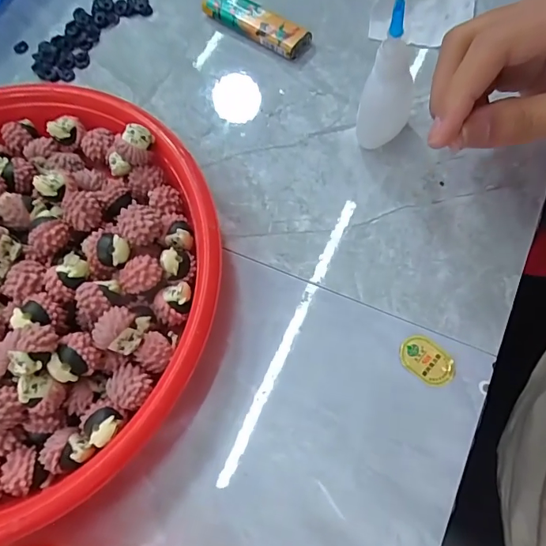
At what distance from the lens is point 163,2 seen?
1.039ft

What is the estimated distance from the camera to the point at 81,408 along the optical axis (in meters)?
0.216

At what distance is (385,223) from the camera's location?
24.3cm

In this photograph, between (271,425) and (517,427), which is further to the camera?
(517,427)

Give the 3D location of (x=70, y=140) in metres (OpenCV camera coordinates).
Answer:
(-0.117, -0.077, 0.269)

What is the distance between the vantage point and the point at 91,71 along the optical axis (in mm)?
306

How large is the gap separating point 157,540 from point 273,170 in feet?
0.638

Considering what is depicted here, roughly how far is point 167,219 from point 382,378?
0.136 meters

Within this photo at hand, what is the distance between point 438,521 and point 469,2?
305mm

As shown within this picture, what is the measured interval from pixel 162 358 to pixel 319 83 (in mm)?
189

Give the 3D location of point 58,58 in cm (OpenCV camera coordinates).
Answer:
(-14.3, -14.4, 31.0)

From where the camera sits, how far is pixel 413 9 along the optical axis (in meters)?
0.284

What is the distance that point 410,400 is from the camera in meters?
0.211

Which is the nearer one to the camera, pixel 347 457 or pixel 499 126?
pixel 499 126

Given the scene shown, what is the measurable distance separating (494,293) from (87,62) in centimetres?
29.4

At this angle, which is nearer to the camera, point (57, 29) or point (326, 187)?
point (326, 187)

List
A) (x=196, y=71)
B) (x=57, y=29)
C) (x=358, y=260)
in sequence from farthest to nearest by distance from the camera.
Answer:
(x=57, y=29) → (x=196, y=71) → (x=358, y=260)

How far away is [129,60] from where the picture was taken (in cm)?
30.5

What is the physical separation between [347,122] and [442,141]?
9.2 cm

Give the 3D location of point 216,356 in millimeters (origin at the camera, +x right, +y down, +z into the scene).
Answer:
(-28, 42, 231)

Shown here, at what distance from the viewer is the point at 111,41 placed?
1.025ft

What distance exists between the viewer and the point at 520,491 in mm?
302

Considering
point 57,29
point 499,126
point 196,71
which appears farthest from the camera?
point 57,29
